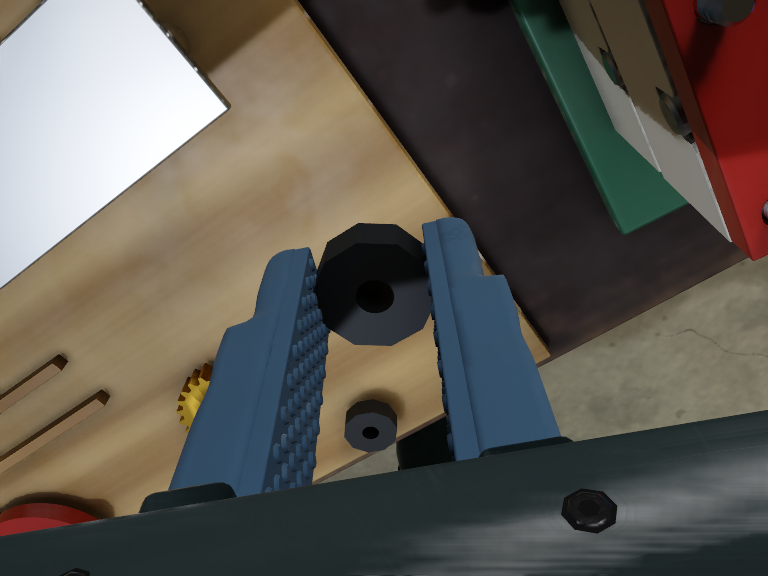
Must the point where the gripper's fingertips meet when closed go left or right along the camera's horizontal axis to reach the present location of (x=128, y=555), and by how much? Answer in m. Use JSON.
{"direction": "left", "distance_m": 0.023}

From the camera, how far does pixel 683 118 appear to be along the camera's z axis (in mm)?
156

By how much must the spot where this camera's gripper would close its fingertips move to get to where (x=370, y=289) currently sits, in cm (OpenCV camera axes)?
(-0.1, 0.5, 0.2)

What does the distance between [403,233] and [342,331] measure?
27mm

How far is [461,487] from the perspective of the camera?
2.46 inches

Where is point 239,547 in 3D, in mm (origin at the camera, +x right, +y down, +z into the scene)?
(-14, 25, 62)

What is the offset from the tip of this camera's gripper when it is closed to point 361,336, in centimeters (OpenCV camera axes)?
(-0.3, 1.5, -0.4)

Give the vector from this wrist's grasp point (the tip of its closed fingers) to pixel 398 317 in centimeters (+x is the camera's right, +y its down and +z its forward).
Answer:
(0.6, 1.1, -0.6)

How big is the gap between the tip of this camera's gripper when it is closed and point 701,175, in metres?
0.088

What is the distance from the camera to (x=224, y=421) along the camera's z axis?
9.9 centimetres

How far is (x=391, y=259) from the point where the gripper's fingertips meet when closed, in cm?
1.5

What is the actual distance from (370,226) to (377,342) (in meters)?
0.027

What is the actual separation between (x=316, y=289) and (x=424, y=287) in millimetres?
24

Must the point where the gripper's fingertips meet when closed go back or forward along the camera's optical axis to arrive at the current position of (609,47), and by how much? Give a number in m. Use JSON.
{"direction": "forward", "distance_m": 0.042}

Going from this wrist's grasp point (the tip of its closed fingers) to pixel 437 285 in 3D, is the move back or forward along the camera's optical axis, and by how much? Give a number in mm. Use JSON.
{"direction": "back", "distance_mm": 31}

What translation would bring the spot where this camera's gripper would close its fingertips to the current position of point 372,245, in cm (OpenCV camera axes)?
(0.0, -0.5, -1.6)

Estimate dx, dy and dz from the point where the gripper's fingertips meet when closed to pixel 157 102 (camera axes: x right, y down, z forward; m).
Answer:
(-0.067, -0.053, 0.044)

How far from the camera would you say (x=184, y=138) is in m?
0.202

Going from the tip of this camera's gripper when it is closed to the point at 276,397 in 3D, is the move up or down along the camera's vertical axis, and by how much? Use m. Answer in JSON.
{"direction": "down", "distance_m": 0.022}

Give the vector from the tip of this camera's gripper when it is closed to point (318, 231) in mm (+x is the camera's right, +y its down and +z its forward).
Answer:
(-27, -21, 135)
